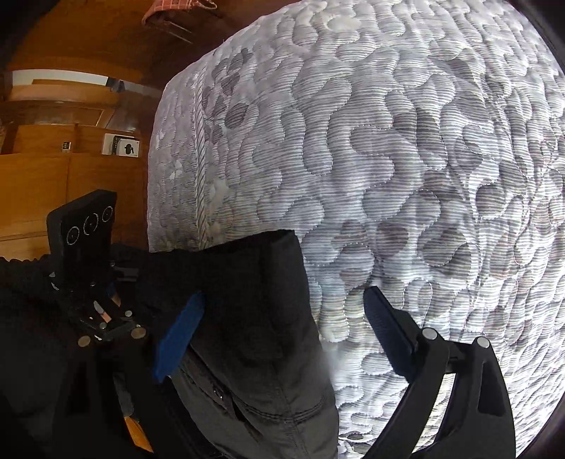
How far is the spot at (232, 356) from me, looking through this camera? Reply in plain English. It's 4.9 in away.
Is the spot at (245, 359) less than 11 in out from the lens? Yep
From where the camera stands, is the spot at (209, 65) or the spot at (396, 329) closer? Reply in plain English. Going with the spot at (396, 329).
What's the camera depth reading for the spot at (277, 303)? Reply in plain English. About 4.5 in from the camera.
Give me the depth of the spot at (281, 355). Reply in plain English. Around 4.5 in.
I'm wondering how far the spot at (245, 359) is from the spot at (232, 356). Reply in plain English. roughly 0.4 in
From this vantage point, how far off is the spot at (404, 79)? Reply in plain English. The depth is 3.8 in.
